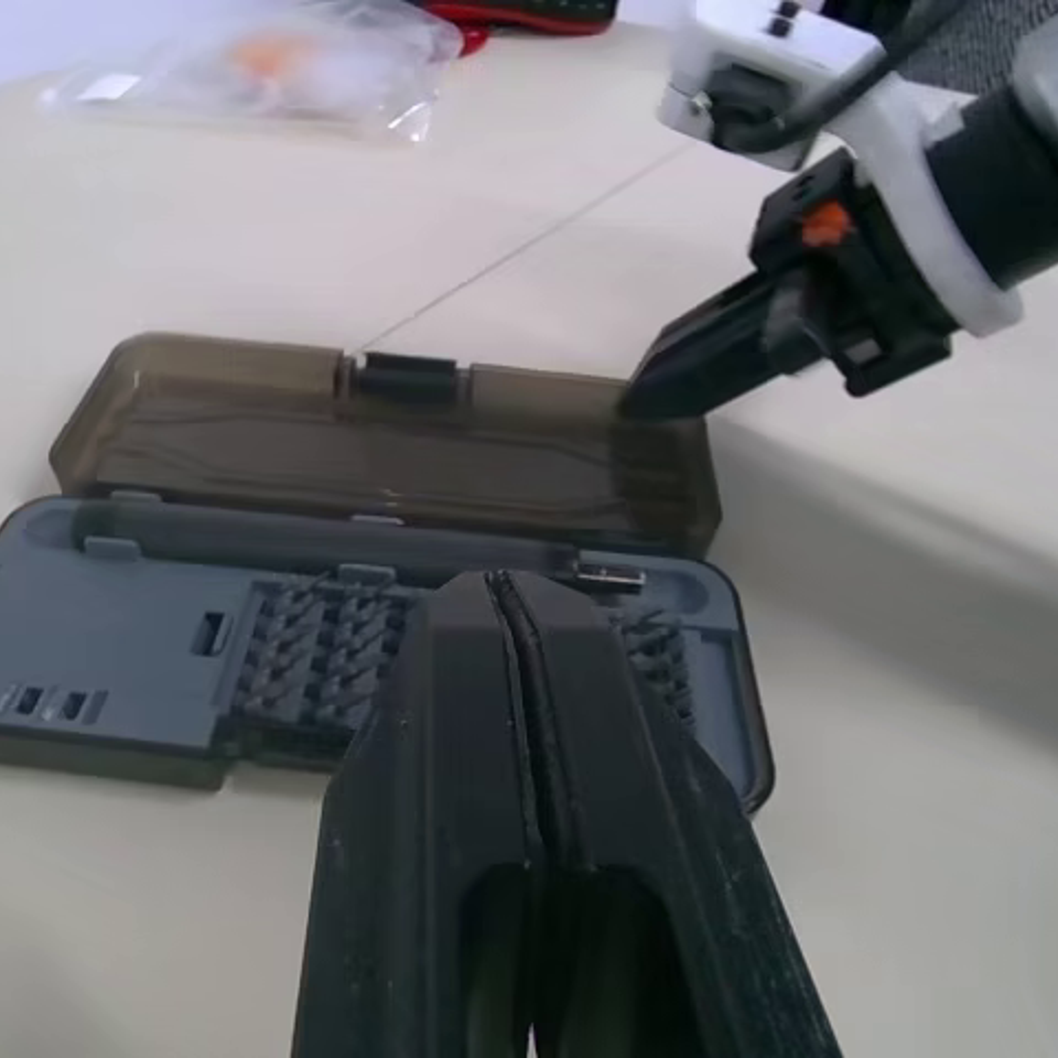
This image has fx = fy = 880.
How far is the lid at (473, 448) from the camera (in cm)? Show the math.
Physical span: about 20.7 cm
Edge pixels: (78, 408), (711, 472)
Span in the image = sqrt((711 - 78)^2 + (472 - 408)^2) = 636 px
Distance from the camera = focal length * physical span / span in the image = 880 * 20.7 / 636 = 28.6 cm
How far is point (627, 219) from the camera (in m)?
0.436
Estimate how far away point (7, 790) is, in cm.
19.9
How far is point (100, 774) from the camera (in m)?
0.202
